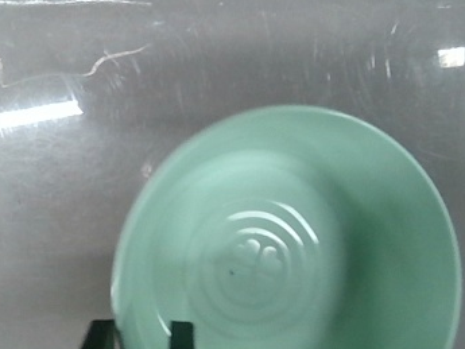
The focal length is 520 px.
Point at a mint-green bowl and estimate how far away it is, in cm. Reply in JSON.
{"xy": [289, 249], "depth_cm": 20.9}
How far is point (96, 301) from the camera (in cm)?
22.7
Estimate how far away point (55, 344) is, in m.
0.23
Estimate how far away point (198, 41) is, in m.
0.21
